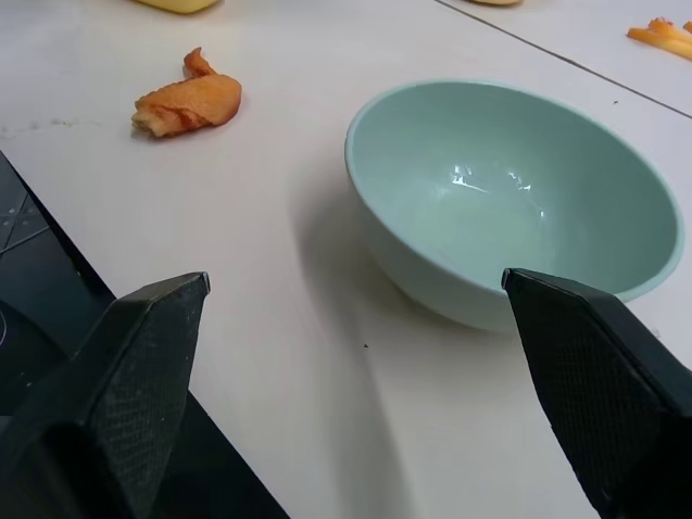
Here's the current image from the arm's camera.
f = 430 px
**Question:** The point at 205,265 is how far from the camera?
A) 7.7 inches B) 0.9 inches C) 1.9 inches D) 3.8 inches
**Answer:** A

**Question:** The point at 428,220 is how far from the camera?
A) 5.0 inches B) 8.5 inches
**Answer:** B

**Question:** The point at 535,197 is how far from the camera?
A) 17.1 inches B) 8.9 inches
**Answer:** B

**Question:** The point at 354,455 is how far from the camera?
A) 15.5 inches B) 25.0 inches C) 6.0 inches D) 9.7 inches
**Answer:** C

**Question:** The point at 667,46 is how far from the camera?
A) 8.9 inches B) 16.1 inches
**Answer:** B

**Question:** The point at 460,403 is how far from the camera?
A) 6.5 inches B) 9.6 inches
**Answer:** A

